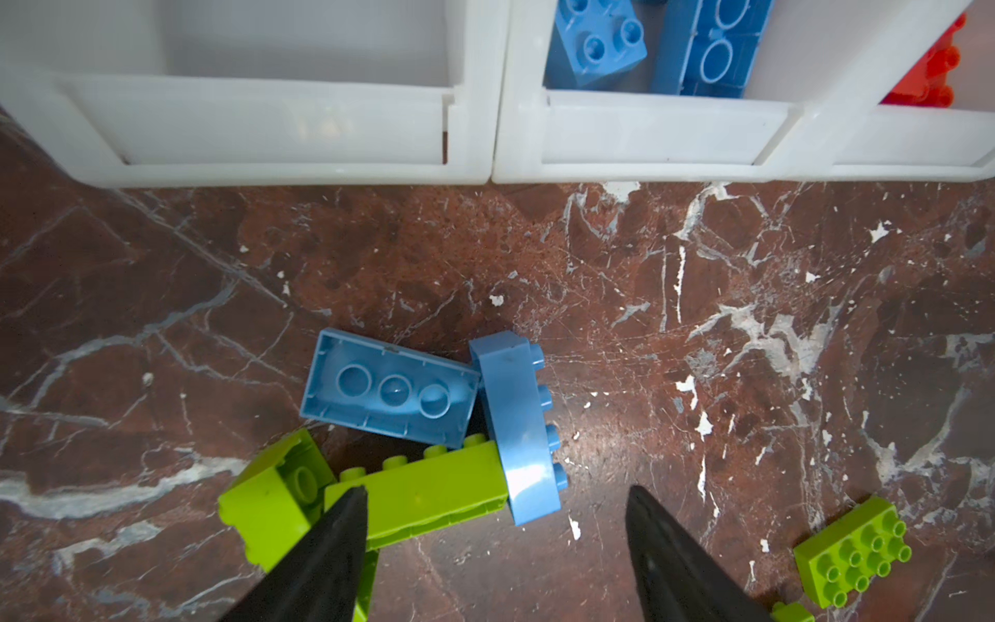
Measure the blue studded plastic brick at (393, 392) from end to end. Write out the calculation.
Physical span ≈ 6.4 cm
Edge pixels: (310, 370), (470, 412)
Span in pixels = √((470 - 310)² + (412 - 370)²) = 165 px
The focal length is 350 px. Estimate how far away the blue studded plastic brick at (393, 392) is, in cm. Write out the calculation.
Distance from the camera = focal length × physical span / span in pixels = 350 × 6.4 / 165 = 13.6 cm
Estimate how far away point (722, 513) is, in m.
0.190
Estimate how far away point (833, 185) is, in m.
0.184
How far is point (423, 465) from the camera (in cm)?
13.1
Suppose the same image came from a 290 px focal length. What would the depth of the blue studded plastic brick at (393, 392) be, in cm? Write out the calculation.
Distance from the camera = focal length × physical span / span in pixels = 290 × 6.4 / 165 = 11.2 cm
